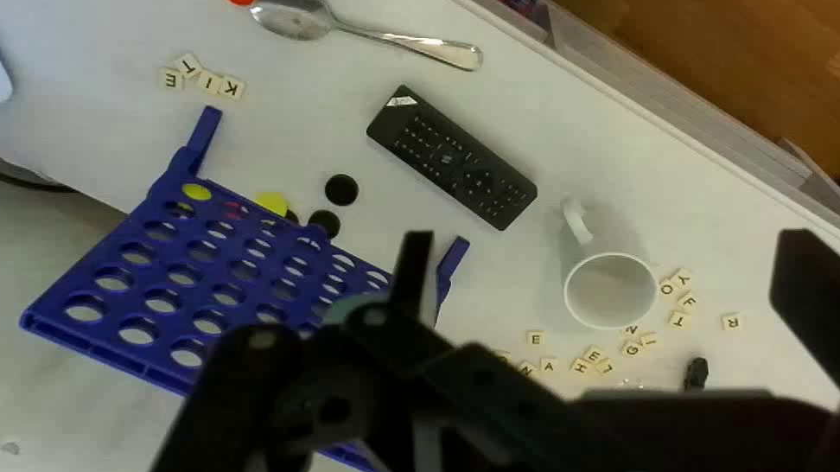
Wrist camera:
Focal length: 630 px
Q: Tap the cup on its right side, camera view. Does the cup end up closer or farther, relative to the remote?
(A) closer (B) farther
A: A
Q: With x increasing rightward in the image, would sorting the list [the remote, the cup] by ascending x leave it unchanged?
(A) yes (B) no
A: A
